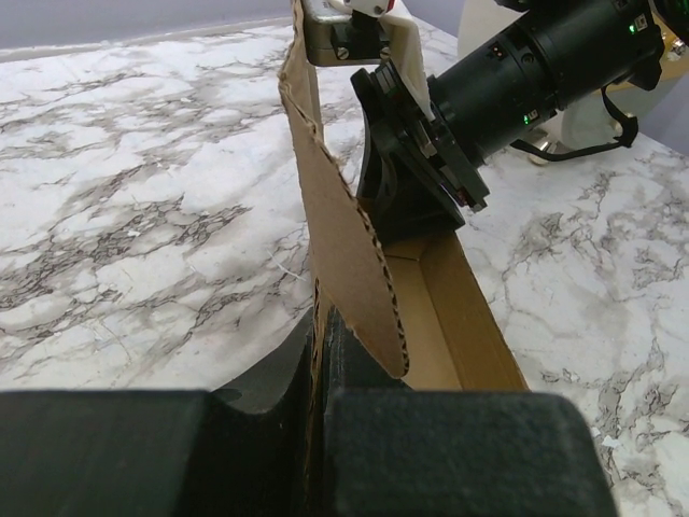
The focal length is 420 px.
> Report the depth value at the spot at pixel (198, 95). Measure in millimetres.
462 millimetres.
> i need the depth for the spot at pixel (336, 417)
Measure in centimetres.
3.3 centimetres.
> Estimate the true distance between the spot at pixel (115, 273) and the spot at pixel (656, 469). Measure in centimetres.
37.3 centimetres.
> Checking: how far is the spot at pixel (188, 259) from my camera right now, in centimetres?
30.8 centimetres.
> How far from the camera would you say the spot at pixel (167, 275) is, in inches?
11.6 inches.
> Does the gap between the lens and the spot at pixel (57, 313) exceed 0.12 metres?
Yes.
